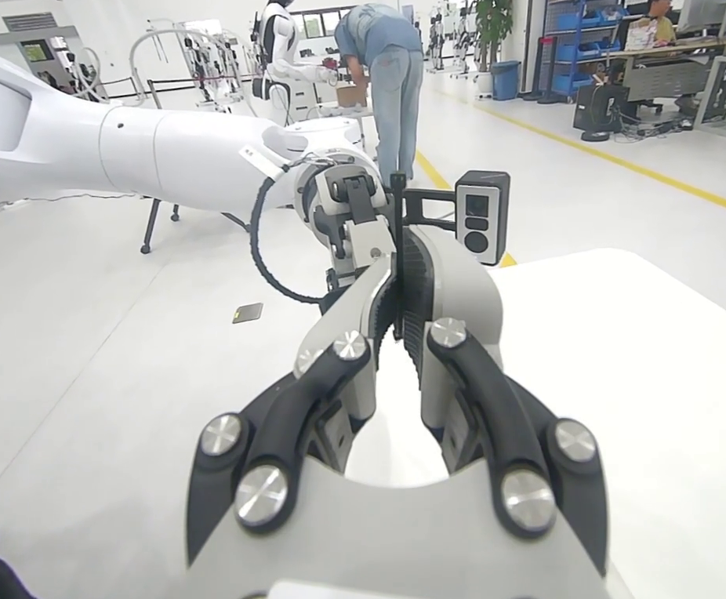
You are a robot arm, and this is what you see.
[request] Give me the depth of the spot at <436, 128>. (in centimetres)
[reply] 391.0 centimetres
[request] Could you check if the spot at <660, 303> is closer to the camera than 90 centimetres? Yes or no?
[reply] Yes
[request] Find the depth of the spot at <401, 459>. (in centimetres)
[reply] 39.2 centimetres
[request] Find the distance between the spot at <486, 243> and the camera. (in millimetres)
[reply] 243 millimetres
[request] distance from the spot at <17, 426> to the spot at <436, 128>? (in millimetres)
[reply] 4101 millimetres
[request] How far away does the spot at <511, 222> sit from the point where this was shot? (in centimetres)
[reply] 203.2 centimetres
